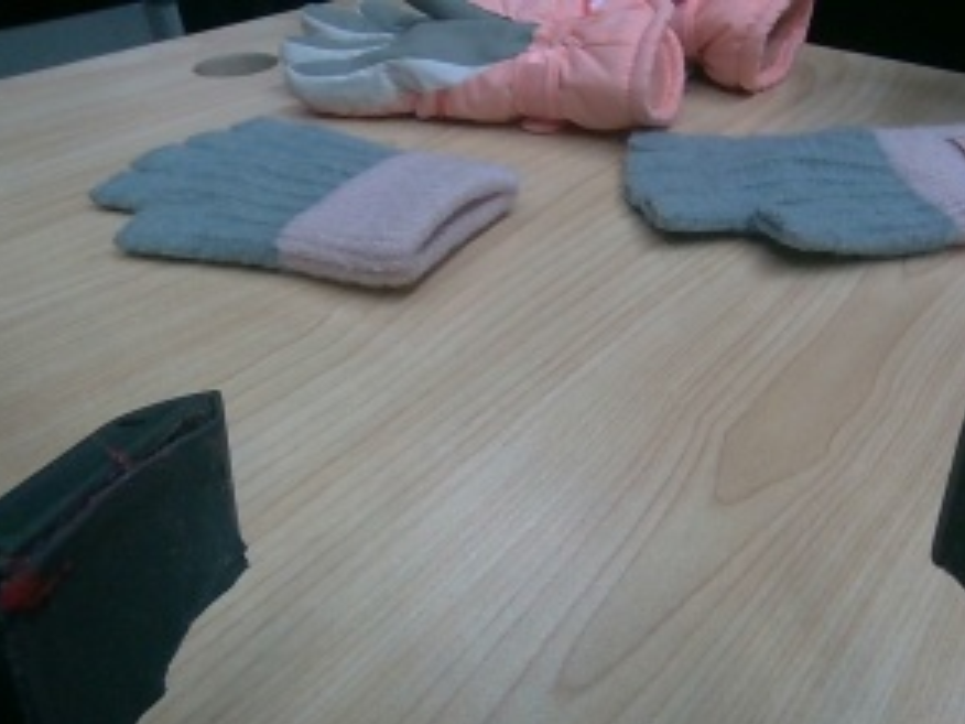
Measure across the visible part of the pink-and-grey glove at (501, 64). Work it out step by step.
Physical size: about 19.4 cm
Edges: (285, 64), (682, 64)
Size in pixels = 682 - 285 = 397 px
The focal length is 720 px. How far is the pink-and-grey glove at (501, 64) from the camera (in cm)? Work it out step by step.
Depth = focal length * physical size / size in pixels = 720 * 19.4 / 397 = 35.2 cm
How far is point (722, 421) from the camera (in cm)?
18.6
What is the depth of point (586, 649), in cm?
13.7
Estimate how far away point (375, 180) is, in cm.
26.2
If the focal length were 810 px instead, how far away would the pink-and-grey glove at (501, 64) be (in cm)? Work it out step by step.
Depth = focal length * physical size / size in pixels = 810 * 19.4 / 397 = 39.6 cm
